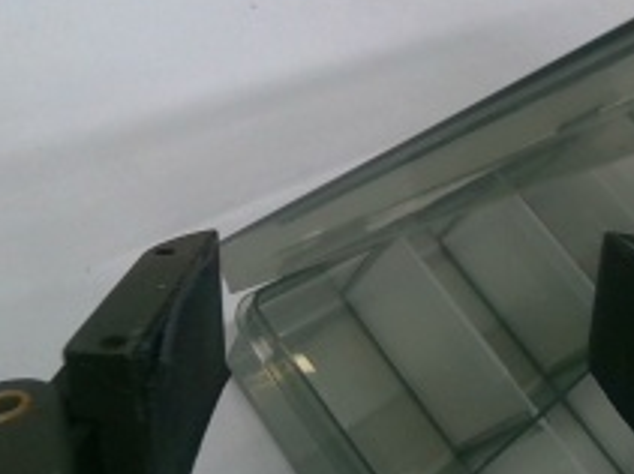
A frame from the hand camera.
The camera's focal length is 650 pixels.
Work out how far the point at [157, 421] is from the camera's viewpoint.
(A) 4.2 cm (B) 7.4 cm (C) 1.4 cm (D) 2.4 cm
(B) 7.4 cm
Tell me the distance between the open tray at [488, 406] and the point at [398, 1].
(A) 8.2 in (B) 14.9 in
(A) 8.2 in
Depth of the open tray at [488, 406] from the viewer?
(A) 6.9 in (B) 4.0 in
(A) 6.9 in
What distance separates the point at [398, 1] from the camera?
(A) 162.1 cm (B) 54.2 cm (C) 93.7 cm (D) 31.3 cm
(D) 31.3 cm
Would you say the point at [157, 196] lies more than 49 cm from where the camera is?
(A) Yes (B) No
(B) No
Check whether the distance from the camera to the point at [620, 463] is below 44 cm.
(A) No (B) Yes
(B) Yes
